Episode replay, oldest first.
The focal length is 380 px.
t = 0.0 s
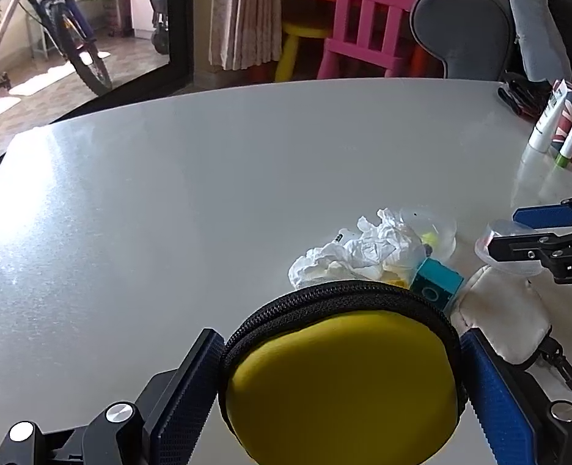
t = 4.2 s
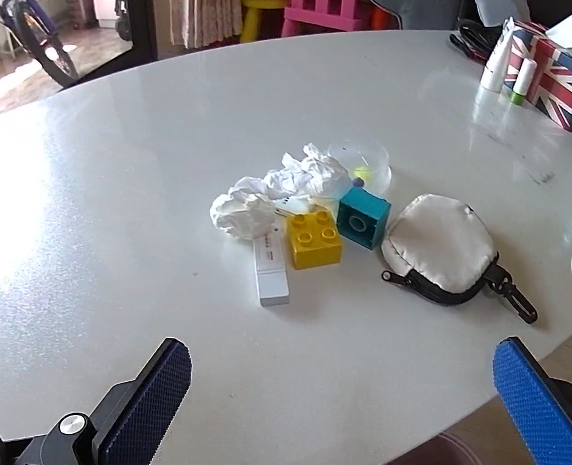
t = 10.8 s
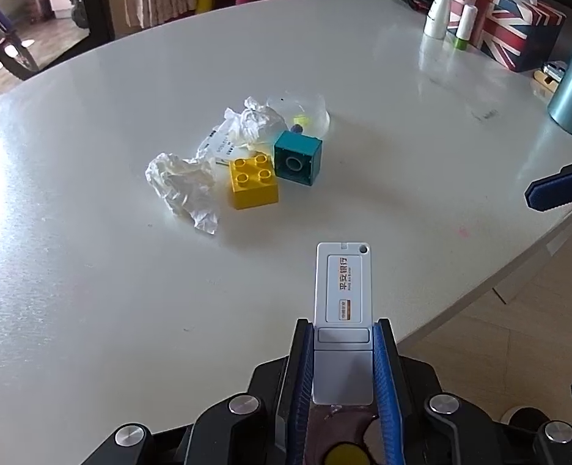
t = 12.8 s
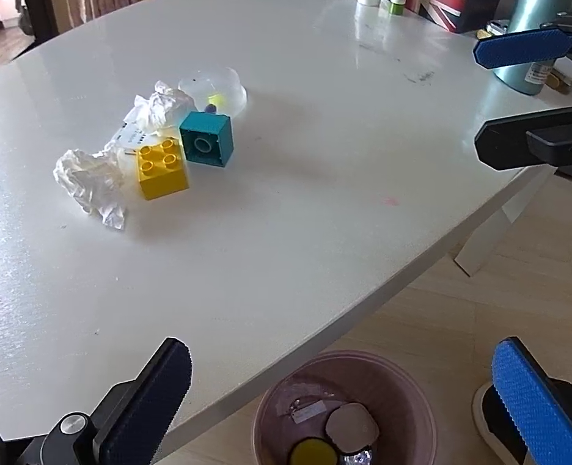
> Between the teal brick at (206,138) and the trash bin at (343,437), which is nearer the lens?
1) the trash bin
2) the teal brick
2)
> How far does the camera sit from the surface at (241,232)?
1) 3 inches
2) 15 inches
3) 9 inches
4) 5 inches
3)
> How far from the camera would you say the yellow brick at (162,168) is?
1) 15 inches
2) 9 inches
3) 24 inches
2)
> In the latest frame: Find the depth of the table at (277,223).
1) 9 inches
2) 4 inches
1)
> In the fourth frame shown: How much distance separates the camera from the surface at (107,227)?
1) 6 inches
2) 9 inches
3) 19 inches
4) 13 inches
2)
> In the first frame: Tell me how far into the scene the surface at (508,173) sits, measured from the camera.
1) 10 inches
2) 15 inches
2)
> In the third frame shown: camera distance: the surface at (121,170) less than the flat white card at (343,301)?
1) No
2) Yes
1)
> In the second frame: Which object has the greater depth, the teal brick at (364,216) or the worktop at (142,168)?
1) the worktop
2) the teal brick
1)
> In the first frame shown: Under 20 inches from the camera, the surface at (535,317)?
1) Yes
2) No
1)
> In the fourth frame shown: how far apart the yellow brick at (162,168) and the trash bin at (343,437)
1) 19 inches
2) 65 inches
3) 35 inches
1)
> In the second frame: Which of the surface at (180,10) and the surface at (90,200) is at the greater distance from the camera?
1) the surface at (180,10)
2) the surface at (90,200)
1)
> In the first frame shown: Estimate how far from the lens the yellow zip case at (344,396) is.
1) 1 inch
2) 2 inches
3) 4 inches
3)
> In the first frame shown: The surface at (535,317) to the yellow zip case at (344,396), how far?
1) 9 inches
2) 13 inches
1)
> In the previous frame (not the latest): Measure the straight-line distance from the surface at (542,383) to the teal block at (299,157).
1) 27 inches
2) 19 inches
1)
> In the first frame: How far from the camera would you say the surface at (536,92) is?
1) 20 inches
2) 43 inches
1)
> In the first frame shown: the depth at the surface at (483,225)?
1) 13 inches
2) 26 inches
1)
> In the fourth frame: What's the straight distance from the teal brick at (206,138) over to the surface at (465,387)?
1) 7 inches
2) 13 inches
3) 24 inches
3)
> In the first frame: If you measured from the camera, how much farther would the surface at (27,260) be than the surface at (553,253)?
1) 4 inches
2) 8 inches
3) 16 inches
1)
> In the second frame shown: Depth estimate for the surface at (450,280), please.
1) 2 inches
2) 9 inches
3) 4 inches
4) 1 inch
2)
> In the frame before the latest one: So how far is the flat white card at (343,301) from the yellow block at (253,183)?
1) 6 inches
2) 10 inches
1)
